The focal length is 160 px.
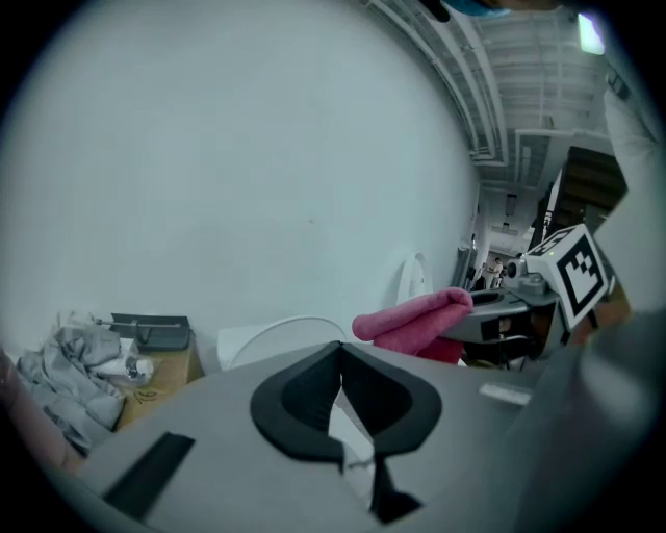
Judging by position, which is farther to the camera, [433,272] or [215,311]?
[433,272]

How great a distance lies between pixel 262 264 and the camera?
0.499 m

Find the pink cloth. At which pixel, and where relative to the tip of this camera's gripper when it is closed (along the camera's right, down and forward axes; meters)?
[416,319], offset (0.071, -0.001, 0.029)

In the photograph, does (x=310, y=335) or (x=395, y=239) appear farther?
(x=395, y=239)

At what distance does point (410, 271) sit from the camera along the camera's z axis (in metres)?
0.869

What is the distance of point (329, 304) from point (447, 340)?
606 mm

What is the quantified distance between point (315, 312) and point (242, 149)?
0.667m

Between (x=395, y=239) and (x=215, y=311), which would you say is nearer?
(x=215, y=311)

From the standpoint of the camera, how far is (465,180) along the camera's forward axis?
152.9 cm

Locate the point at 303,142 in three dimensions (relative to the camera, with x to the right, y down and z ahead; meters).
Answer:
(-0.111, -0.430, 0.460)

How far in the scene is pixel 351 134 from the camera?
0.548 meters

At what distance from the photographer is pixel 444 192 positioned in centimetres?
117.3

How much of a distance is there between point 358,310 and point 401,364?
802 mm

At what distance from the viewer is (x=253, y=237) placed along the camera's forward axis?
46.1cm

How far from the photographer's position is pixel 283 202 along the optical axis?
1.598 ft

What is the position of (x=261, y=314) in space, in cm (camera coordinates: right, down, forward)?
(-27.1, 18.3, 53.5)

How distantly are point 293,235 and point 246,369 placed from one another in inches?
19.93

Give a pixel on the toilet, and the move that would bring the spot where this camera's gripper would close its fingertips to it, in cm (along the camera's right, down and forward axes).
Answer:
(276, 338), offset (-14.1, 11.3, 21.5)

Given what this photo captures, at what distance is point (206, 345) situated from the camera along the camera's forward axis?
0.434 meters
